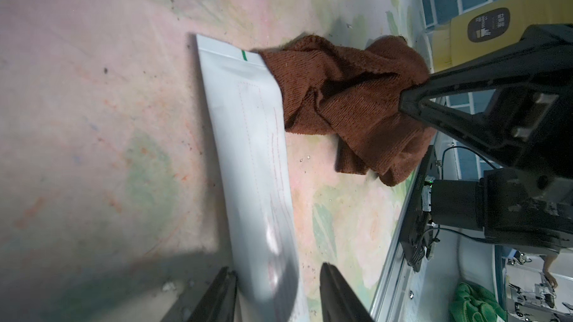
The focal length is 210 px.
From the fingertips, the distance to the tube near [253, 147] comes to 5 cm.
